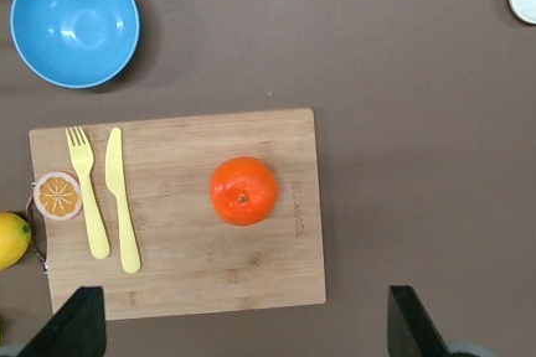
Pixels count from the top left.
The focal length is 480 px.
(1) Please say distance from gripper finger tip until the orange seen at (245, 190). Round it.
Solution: ~34 cm
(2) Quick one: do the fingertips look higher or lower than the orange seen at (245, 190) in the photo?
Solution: lower
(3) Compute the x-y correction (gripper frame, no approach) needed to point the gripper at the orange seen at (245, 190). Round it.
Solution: 2 cm to the left, 5 cm down
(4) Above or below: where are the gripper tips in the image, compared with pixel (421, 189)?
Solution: below
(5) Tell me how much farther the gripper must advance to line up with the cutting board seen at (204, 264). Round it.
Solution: ~40 cm
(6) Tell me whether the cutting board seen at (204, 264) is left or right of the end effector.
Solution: left
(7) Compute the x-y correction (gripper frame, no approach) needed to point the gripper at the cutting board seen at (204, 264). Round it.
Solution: 8 cm to the left, 15 cm down
